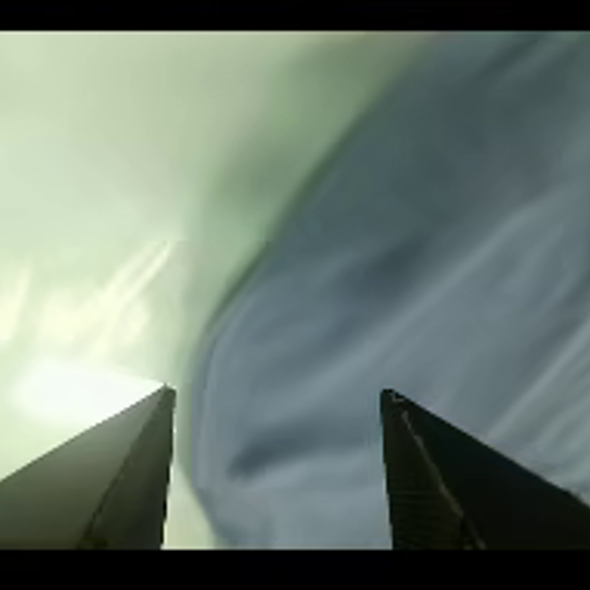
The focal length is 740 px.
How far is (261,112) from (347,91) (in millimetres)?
29

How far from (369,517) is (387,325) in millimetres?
115

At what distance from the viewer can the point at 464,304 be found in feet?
0.991

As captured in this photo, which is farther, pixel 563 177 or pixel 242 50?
pixel 563 177

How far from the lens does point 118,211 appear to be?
0.674 feet

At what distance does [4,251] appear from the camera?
196 mm

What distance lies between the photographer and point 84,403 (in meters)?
0.235

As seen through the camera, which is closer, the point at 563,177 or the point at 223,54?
the point at 223,54

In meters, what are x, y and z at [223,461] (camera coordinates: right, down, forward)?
(-0.027, 0.064, 0.283)

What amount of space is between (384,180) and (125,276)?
91 mm

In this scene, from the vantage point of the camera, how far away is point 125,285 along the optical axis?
0.219 m

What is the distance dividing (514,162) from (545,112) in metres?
0.020

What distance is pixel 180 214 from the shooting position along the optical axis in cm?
21.6

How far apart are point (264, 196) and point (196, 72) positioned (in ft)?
0.148

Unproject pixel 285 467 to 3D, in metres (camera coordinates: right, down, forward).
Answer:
(-0.004, 0.071, 0.302)

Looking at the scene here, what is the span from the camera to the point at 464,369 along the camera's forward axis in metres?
0.326

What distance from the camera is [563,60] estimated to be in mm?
260

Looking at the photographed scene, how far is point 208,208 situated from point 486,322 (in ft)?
0.490

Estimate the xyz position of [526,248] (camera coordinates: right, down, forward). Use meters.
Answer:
(0.094, -0.019, 0.303)

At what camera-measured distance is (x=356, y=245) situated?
25.6 centimetres

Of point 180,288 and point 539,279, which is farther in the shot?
point 539,279
